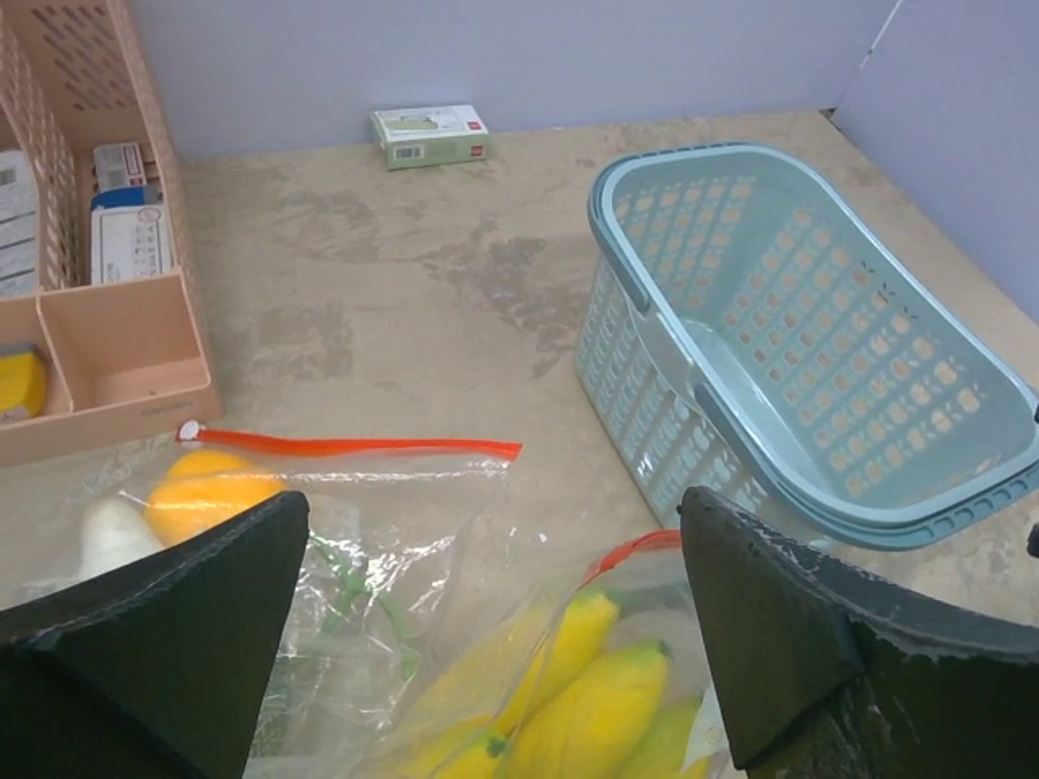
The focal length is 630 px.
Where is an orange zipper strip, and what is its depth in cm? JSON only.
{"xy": [289, 447], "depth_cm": 44.3}
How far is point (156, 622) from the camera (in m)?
0.085
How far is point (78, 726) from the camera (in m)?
0.071
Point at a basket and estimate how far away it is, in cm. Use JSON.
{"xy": [767, 361], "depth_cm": 54.3}
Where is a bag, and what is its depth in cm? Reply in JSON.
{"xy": [590, 682], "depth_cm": 23.2}
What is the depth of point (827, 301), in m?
0.474
